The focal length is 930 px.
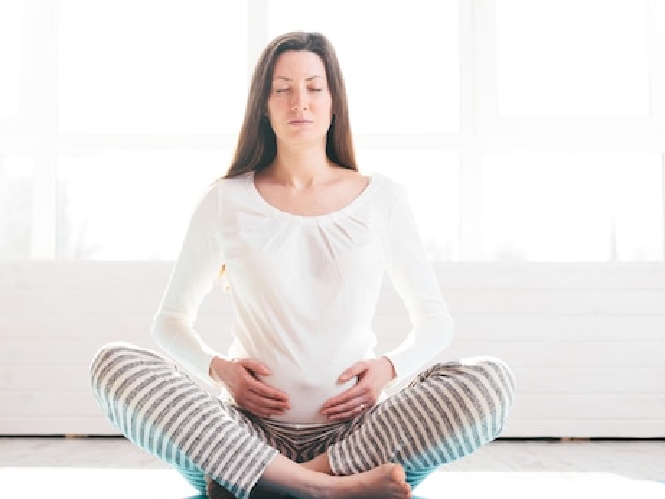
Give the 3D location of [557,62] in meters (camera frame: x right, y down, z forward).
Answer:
(0.87, -0.72, 3.60)

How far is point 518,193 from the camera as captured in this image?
3566 mm

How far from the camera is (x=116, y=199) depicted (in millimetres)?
3508

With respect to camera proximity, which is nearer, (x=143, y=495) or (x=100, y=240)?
(x=143, y=495)

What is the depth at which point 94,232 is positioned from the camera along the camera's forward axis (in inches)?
138

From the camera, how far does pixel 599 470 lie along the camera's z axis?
2.18 metres

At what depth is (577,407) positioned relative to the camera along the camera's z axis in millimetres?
2953

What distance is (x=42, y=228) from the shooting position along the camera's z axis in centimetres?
347

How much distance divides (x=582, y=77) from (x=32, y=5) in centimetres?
213

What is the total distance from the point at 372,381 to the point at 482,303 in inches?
54.4

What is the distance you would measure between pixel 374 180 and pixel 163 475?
2.59ft

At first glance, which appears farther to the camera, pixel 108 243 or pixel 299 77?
pixel 108 243

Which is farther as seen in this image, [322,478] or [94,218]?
[94,218]

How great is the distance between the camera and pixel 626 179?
3592 millimetres

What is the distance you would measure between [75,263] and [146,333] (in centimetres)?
32

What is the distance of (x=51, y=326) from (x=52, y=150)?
0.83 m

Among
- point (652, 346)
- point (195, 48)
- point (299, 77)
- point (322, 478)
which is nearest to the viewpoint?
point (322, 478)

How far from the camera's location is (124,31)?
3548 mm

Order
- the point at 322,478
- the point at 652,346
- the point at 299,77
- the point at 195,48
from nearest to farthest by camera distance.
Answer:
the point at 322,478 → the point at 299,77 → the point at 652,346 → the point at 195,48

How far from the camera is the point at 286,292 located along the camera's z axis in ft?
5.68

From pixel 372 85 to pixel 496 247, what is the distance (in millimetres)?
776

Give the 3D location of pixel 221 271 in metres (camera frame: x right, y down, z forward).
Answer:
(-0.23, 0.05, 1.88)

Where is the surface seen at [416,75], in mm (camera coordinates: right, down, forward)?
(320, -665, 3558)
